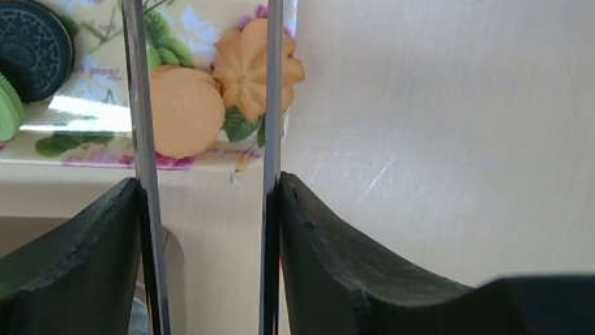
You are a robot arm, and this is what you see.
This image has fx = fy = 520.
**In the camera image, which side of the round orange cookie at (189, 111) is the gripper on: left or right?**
right

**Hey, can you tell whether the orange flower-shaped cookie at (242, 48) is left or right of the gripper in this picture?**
right

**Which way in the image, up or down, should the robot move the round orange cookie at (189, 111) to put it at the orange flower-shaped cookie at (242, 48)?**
up

